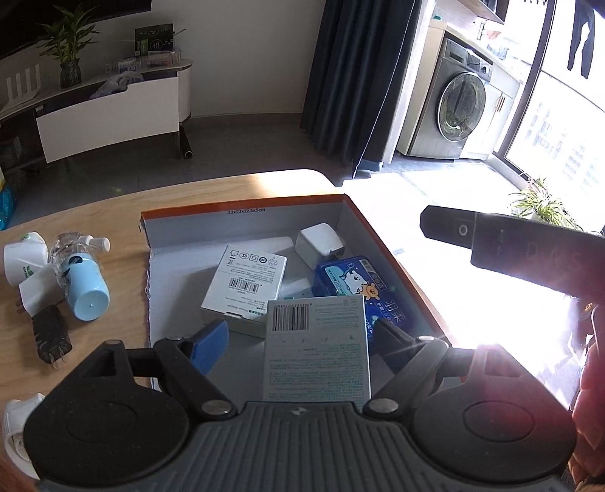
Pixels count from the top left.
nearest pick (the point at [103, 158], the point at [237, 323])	The point at [237, 323]
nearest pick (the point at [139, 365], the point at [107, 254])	The point at [139, 365]
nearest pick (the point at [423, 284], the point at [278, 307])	The point at [278, 307]
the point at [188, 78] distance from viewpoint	95 cm
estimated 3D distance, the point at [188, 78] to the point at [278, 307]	120 cm
